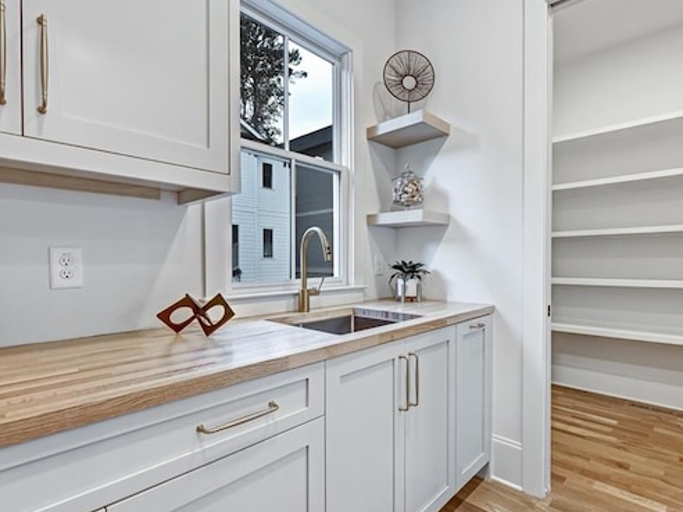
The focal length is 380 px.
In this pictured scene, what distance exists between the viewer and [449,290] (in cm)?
225

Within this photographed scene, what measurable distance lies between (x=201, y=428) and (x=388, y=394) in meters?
0.71

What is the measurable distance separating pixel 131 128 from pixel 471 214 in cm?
175

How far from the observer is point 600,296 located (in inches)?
127

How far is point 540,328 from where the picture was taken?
74.3 inches

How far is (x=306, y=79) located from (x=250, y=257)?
1038mm

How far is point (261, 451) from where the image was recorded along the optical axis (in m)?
0.92

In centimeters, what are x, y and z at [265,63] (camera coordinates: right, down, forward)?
(-38, -96, 185)

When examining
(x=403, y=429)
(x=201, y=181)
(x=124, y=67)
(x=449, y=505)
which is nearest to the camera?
(x=124, y=67)

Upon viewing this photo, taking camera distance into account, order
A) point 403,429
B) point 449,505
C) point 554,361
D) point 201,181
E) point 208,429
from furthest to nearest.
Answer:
point 554,361
point 449,505
point 403,429
point 201,181
point 208,429

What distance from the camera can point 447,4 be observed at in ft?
7.46

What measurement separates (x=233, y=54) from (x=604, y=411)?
11.2 ft

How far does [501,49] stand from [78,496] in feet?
8.04

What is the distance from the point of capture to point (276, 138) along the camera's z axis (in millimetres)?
1876

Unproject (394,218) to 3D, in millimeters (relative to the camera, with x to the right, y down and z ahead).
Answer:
(301, -215, 2179)

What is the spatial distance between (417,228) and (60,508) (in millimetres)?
2109

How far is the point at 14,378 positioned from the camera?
752 millimetres

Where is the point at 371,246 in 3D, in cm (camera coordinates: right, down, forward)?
(18, -6, 232)

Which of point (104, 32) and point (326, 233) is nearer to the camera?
point (104, 32)

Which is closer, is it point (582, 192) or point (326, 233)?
point (326, 233)

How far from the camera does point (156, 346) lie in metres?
1.06

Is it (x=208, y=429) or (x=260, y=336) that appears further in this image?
(x=260, y=336)

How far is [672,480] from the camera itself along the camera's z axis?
2.02 m
